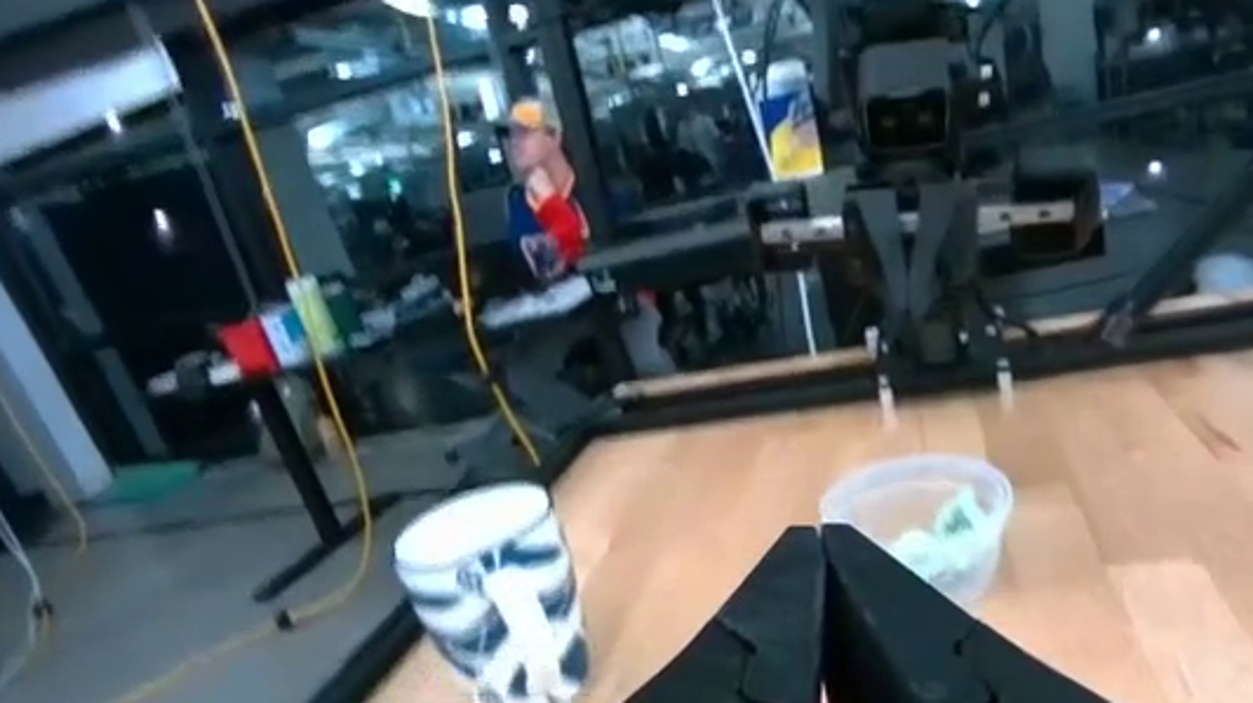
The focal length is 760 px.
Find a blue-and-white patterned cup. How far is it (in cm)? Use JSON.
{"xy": [478, 551], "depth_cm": 36.5}
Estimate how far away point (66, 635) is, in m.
2.804
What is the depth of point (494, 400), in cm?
215.8
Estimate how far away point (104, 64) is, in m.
3.434
